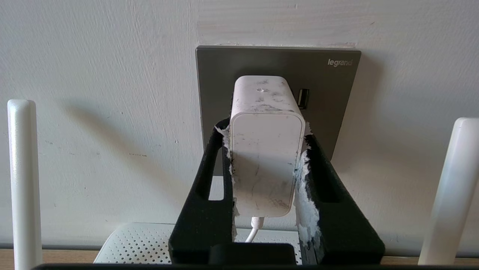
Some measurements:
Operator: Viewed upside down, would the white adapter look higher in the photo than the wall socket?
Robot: yes
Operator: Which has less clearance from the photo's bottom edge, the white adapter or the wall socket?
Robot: the white adapter
